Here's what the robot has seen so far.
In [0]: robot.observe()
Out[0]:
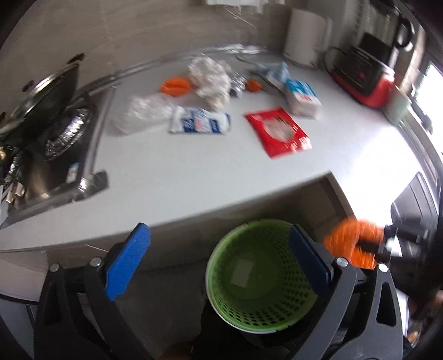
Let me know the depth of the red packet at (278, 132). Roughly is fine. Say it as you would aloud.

Two hundred ninety-two millimetres

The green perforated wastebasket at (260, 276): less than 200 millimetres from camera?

No

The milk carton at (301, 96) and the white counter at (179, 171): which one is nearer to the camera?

The white counter

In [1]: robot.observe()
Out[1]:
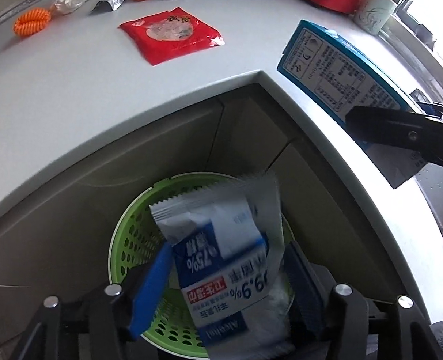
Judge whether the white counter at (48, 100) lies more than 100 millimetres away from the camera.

Yes

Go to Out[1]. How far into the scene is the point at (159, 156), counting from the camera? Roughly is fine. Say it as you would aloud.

Two hundred seventy-five millimetres

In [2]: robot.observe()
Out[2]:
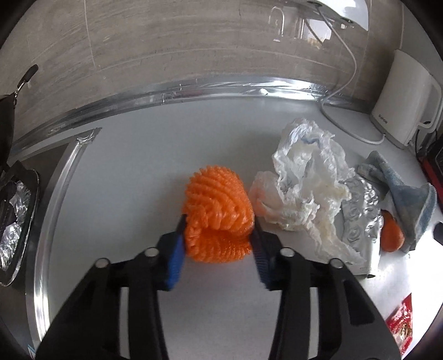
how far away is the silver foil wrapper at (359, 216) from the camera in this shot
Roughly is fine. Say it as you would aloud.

One hundred twenty-two millimetres

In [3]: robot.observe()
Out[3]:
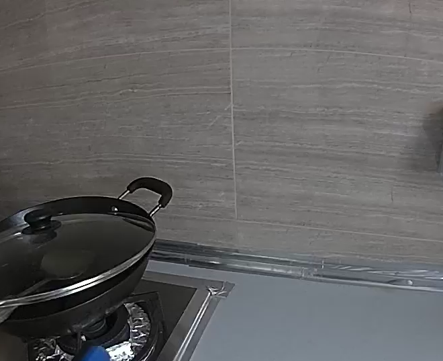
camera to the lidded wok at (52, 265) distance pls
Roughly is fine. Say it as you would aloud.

Four hundred fifty-eight millimetres

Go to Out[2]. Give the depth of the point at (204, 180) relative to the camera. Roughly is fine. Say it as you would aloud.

One hundred twenty-two millimetres

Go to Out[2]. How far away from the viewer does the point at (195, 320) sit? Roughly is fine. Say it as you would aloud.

Ninety-one millimetres

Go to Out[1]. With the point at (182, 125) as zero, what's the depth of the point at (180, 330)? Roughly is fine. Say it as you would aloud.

Fifty-seven millimetres

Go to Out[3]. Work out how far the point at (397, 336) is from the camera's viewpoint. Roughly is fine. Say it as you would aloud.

Five hundred fifty-five millimetres

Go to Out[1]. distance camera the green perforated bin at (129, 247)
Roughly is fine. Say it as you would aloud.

Three hundred fourteen millimetres

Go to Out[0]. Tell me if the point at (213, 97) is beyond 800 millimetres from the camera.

No

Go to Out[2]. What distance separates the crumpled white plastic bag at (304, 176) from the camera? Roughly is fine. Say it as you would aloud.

One hundred twenty-four millimetres

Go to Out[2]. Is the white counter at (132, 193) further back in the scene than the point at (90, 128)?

No

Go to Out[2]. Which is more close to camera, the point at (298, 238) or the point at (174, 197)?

The point at (298, 238)

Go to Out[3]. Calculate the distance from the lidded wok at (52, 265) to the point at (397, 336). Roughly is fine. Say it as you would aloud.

Five hundred millimetres

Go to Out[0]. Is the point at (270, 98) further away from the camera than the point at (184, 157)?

Yes

